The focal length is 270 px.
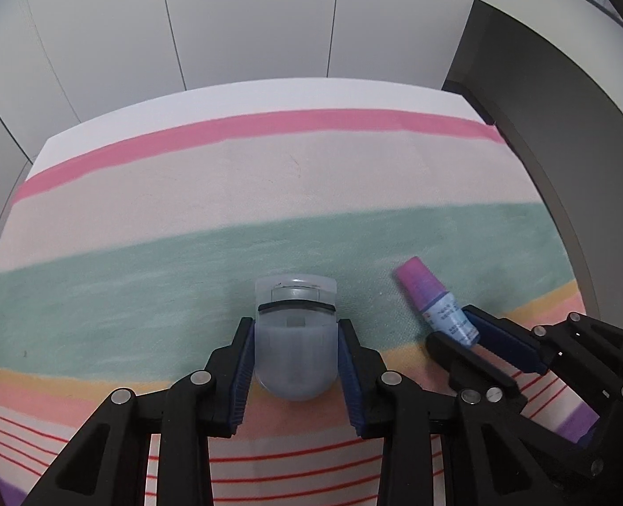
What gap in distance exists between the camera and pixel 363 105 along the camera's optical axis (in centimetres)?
22.6

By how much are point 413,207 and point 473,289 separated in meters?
0.068

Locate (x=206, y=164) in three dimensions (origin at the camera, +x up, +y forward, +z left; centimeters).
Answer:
(6.4, 17.7, 7.4)

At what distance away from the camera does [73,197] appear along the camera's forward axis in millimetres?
157

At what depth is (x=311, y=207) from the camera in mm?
167

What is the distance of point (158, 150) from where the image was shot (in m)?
0.183

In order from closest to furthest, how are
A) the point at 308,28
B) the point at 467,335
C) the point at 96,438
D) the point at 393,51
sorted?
the point at 96,438 < the point at 467,335 < the point at 308,28 < the point at 393,51

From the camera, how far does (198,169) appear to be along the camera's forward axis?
17.5cm

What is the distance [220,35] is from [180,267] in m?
0.786

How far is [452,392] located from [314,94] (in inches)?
10.26

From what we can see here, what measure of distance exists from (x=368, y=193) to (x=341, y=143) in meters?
0.052

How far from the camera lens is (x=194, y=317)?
13.1 centimetres

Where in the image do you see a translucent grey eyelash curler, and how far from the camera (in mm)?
(294, 349), 106 mm

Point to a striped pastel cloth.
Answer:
(250,206)

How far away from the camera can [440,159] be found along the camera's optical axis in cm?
20.3

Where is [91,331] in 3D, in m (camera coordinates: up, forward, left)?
(-0.046, 0.118, 0.130)

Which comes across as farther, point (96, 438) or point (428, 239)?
point (428, 239)

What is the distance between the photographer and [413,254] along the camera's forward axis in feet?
0.522

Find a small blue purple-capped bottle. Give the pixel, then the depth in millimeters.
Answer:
(441, 304), 123 millimeters
